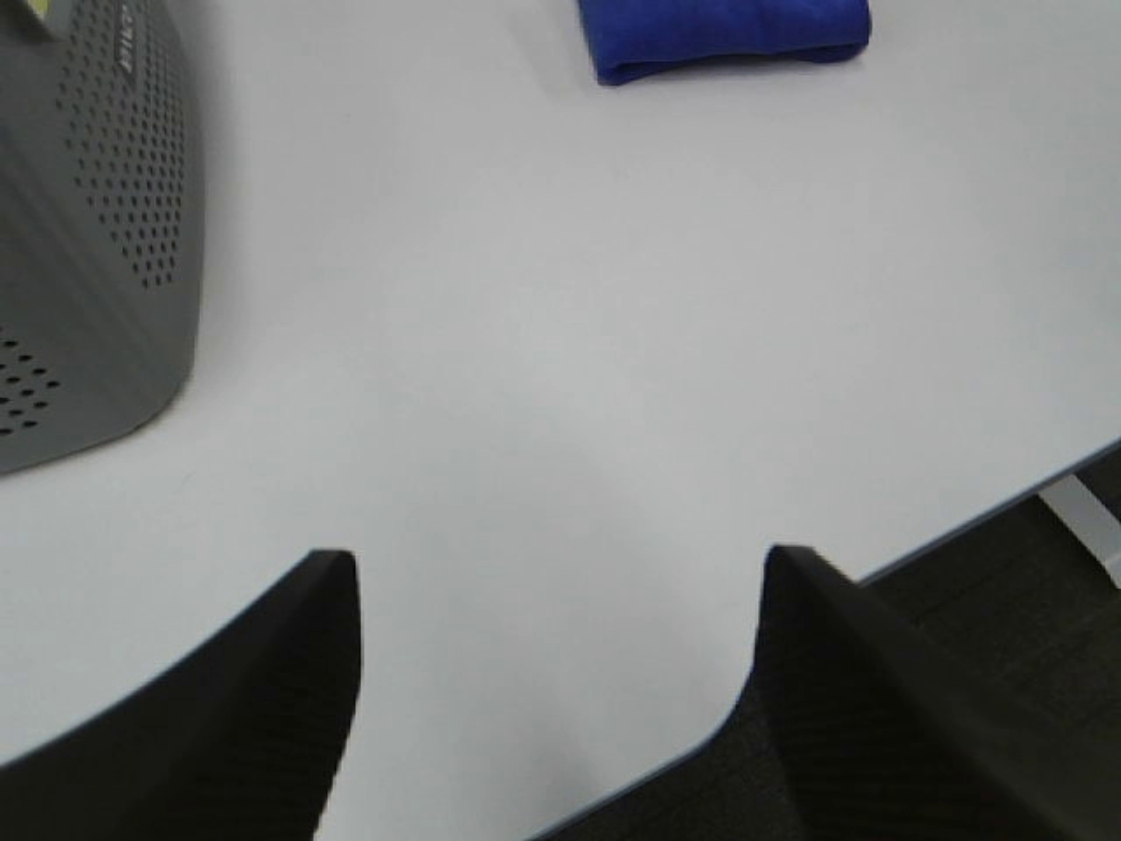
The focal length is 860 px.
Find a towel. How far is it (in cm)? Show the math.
Pixel: (727, 35)
Opposite edges: (587, 42), (867, 42)
Apparent size = 867 - 587 = 280 px
True size: about 16.7 cm
Depth = focal length * true size / apparent size = 860 * 16.7 / 280 = 51.3 cm
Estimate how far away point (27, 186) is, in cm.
30.8
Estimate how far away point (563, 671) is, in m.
0.347
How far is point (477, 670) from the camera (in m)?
0.350
